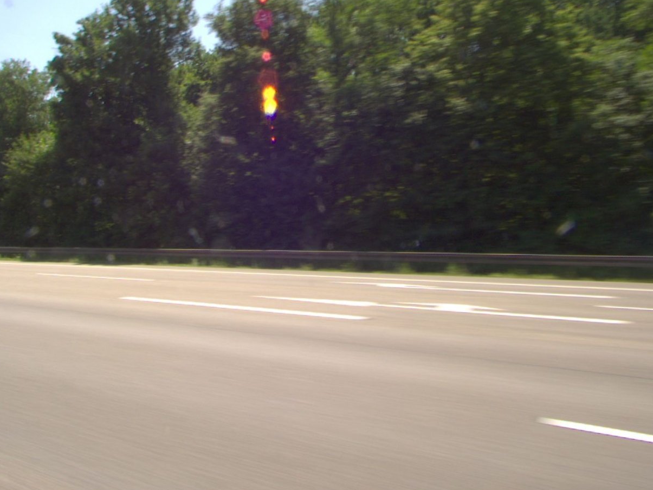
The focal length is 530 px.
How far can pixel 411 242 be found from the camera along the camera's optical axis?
25290 millimetres

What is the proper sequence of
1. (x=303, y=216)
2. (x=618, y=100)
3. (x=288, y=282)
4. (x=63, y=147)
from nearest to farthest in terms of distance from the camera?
(x=288, y=282) → (x=618, y=100) → (x=303, y=216) → (x=63, y=147)

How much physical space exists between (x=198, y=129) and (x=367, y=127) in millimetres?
14454

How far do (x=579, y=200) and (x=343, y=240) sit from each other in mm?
10436

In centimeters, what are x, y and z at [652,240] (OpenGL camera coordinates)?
(1183, 17, -2072)

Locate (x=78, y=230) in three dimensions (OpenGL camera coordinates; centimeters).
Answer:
(-1734, 94, -3563)

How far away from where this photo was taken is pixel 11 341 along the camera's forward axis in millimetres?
6926

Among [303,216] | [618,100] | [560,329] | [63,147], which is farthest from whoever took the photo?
[63,147]

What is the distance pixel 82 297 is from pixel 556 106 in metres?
23.1

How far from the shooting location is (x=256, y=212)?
1145 inches

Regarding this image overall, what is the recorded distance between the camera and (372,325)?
28.6ft

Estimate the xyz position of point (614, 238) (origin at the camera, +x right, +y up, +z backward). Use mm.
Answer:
(10954, 258, -21556)

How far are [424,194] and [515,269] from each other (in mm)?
6284

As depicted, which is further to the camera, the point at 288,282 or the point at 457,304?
the point at 288,282

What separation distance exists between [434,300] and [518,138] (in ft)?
45.3

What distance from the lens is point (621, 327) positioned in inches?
348

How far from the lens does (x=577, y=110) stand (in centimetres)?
2561

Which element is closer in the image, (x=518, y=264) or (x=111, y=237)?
(x=518, y=264)

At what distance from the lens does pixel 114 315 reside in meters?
9.43

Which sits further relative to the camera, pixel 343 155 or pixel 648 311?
pixel 343 155

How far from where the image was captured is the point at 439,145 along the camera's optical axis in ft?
77.1

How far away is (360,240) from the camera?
2656 cm

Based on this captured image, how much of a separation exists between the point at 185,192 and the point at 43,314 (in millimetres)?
23668
